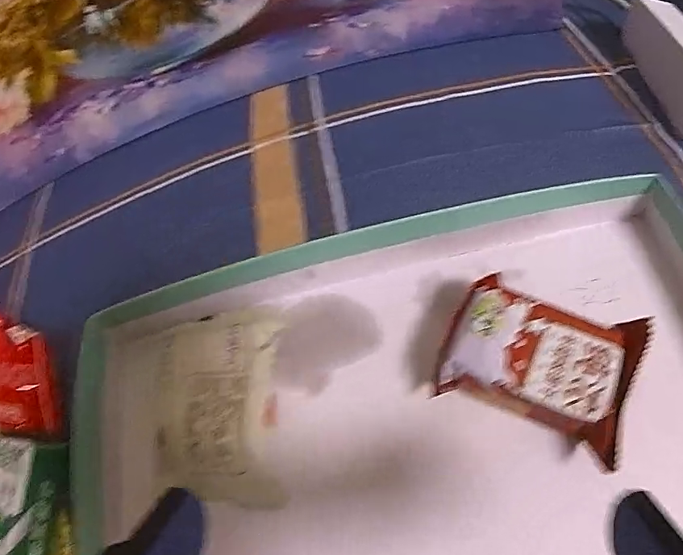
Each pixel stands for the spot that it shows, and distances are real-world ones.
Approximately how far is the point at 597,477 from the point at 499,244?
0.117m

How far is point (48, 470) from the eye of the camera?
18.9 centimetres

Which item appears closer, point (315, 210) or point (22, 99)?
point (315, 210)

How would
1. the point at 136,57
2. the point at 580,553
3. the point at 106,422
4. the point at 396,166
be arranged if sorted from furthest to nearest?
the point at 136,57 → the point at 396,166 → the point at 106,422 → the point at 580,553

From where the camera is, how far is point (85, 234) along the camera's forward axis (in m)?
0.317

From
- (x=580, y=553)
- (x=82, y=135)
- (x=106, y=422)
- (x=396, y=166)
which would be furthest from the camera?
(x=82, y=135)

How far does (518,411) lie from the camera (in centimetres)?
18.1

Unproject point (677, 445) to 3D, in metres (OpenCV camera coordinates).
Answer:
(0.138, 0.066, 0.160)

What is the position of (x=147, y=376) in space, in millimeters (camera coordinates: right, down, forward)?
(-101, 48, 238)

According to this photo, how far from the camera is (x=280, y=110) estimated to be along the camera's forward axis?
1.082ft

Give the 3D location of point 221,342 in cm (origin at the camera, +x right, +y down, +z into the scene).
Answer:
(-5.4, 2.8, 21.4)

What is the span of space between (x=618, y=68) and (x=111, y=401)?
1.245 ft

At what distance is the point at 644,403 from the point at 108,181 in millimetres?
369

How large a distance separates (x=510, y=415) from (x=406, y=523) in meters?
0.061

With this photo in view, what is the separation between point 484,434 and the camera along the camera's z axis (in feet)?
0.609

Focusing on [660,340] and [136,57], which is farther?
[136,57]

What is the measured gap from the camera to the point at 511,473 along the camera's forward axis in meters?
0.175

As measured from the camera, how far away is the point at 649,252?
20.9 cm

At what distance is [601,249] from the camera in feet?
0.711

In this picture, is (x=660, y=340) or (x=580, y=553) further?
(x=660, y=340)

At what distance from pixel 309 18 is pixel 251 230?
6.36 inches

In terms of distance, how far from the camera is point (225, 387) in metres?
0.203

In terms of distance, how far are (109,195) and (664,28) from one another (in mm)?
394
